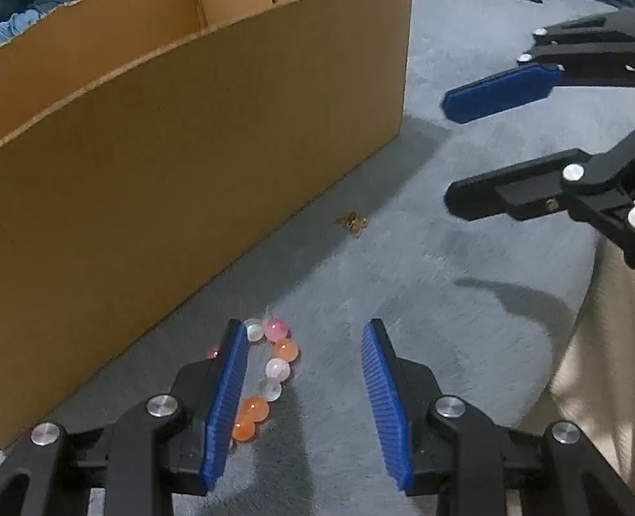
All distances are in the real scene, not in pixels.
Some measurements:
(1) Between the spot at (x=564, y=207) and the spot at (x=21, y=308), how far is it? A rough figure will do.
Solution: ~169 millimeters.
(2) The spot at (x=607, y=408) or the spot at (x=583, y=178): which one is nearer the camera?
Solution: The spot at (x=583, y=178).
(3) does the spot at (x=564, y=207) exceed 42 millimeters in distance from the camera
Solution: Yes.
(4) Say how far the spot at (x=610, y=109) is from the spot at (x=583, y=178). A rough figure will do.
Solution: ~285 millimeters.
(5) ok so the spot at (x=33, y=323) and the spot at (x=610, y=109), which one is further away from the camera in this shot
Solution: The spot at (x=610, y=109).
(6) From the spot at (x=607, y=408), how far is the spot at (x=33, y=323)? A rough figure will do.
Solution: ~324 millimeters.
